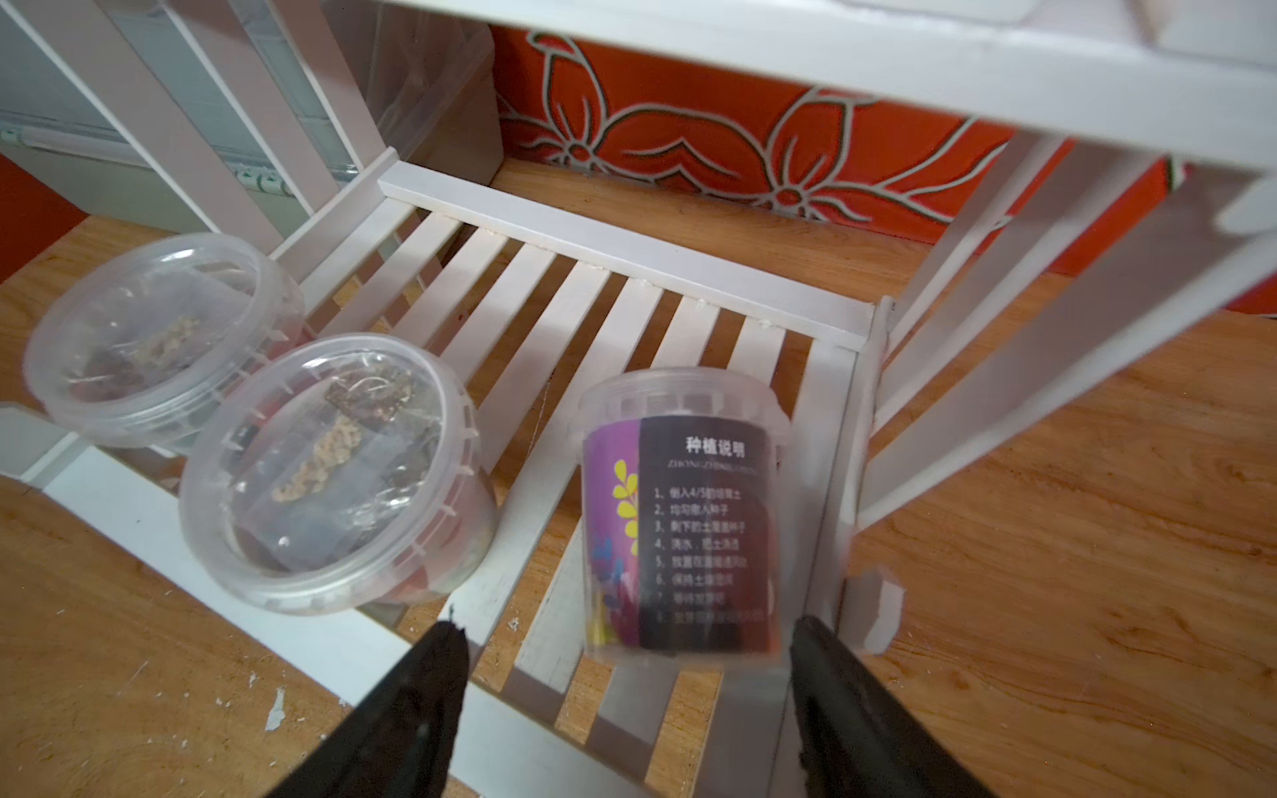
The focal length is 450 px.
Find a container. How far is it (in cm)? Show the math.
Pixel: (339, 505)
Opposite edges: (316, 341), (350, 607)
Size in pixels = √((350 − 316)² + (607 − 341)²) = 268 px
True size ≈ 7.0 cm
Distance from the camera = focal length × true size ÷ size in pixels = 450 × 7.0 ÷ 268 = 11.8 cm
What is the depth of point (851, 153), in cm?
40.9
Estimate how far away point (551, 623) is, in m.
0.15
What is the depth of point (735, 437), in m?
0.12
